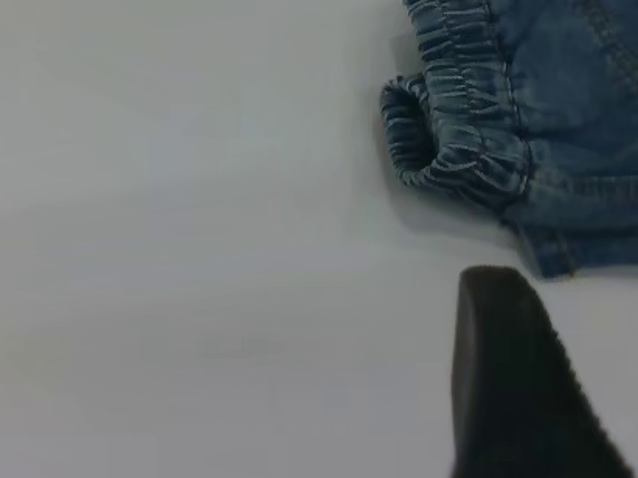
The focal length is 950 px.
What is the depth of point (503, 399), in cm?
9.1
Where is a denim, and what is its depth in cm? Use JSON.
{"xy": [584, 104], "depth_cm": 47.9}
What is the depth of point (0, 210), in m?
0.504
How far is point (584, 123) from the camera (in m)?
0.475
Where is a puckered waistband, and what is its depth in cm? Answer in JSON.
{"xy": [457, 145], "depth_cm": 48.0}
